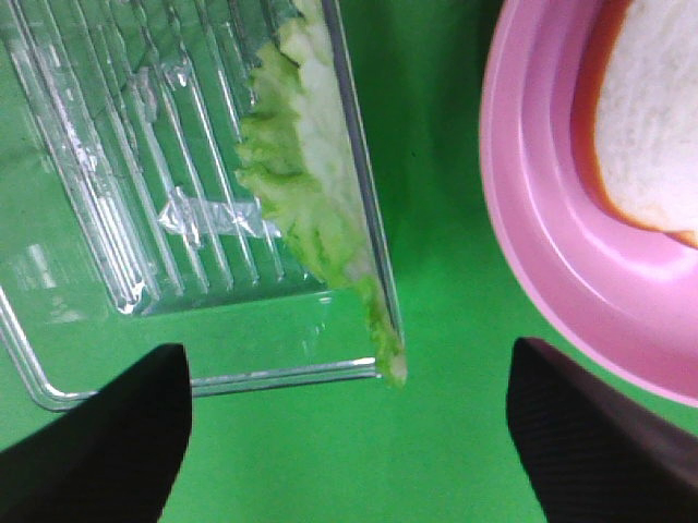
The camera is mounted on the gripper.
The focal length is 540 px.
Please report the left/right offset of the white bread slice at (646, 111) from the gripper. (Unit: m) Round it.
0.09 right
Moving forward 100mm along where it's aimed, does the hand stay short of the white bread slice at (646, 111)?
nope
